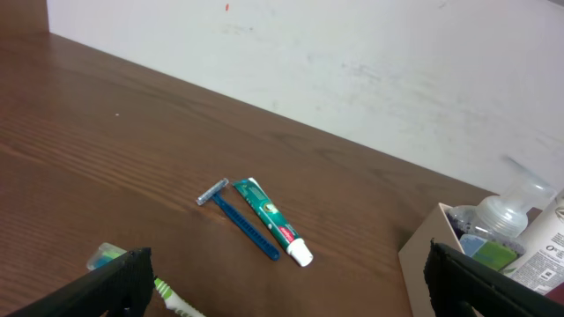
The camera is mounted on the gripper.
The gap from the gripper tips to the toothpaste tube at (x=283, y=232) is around 8.9 in.
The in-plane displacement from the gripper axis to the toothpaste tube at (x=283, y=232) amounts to 0.1 in left and 5.5 in down.
